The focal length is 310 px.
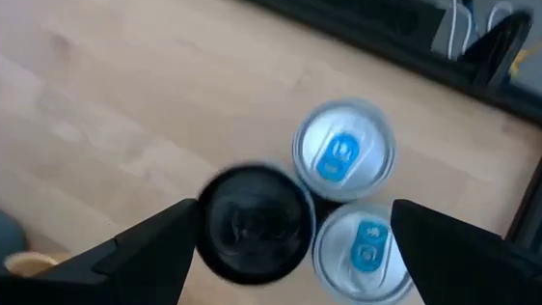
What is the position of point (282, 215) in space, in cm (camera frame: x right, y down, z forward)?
(0.5, 2.8, 13.9)

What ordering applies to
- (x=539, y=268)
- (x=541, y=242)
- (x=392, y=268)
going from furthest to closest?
(x=541, y=242) > (x=392, y=268) > (x=539, y=268)

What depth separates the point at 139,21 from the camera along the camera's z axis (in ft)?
1.052

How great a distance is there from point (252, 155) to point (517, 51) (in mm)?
237

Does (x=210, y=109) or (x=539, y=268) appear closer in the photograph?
(x=539, y=268)

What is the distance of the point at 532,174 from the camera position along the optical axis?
274mm

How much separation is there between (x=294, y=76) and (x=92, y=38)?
0.715 ft

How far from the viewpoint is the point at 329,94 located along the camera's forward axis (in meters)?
0.296

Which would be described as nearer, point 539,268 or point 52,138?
point 539,268

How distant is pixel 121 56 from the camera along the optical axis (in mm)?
318

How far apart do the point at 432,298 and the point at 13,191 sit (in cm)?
38.4

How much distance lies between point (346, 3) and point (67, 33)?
29.1 centimetres

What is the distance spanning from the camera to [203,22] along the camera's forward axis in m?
0.314

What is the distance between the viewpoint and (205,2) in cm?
31.6

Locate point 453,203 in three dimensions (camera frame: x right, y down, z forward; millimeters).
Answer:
(161, 45, 276)

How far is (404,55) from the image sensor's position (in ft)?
0.925

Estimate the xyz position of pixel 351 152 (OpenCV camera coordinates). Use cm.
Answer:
(4.0, 0.0, 15.6)

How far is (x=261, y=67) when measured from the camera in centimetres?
30.4

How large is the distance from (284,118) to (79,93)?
215 mm

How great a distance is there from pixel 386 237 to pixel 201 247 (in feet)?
0.291

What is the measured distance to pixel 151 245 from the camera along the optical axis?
0.072m

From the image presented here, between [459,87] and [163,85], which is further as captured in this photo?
[163,85]

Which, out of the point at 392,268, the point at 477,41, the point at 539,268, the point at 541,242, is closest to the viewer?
the point at 539,268
